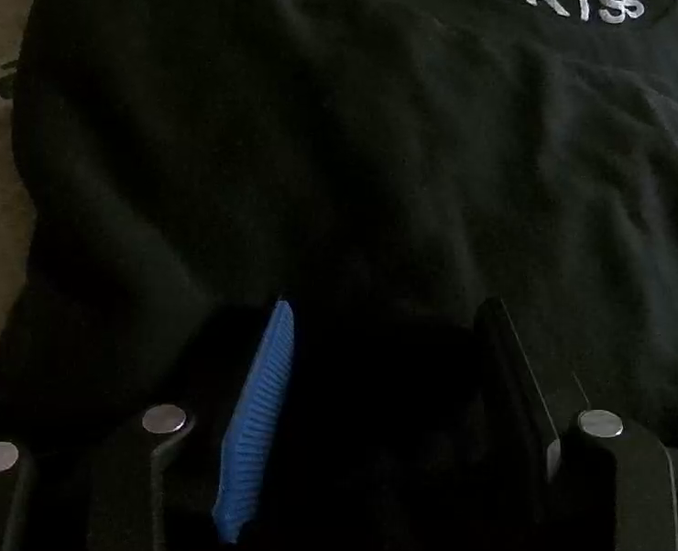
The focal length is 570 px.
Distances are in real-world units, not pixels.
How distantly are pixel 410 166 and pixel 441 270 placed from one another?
2.8cm

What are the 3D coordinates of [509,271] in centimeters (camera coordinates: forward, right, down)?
(13.5, 4.2, 0.0)

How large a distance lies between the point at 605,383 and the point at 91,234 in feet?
0.408

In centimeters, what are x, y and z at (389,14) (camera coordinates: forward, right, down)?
(16.3, 1.5, -8.1)

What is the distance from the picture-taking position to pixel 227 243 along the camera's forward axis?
4.70 inches

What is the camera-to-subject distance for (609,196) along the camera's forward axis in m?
0.155

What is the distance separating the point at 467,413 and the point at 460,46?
11.5 cm

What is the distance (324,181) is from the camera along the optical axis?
0.430 ft

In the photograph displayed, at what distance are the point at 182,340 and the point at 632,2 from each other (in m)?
0.264

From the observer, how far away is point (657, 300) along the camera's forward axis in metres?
0.144

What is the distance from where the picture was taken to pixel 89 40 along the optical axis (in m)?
0.125

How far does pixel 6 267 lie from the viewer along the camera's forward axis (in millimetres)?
124

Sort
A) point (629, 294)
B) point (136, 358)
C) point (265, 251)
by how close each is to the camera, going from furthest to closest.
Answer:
point (629, 294), point (265, 251), point (136, 358)

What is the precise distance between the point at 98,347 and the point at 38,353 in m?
0.014

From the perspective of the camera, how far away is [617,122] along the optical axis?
0.555 feet

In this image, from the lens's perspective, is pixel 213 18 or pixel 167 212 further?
pixel 213 18

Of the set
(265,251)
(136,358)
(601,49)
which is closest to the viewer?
(136,358)

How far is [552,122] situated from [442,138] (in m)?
0.043

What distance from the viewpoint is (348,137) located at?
13.6 centimetres

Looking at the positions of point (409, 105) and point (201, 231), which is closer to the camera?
point (201, 231)

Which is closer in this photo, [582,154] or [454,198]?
[454,198]

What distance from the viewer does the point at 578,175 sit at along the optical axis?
15.5 cm

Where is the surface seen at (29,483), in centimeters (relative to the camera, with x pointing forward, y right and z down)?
(6.6, -4.3, 3.0)
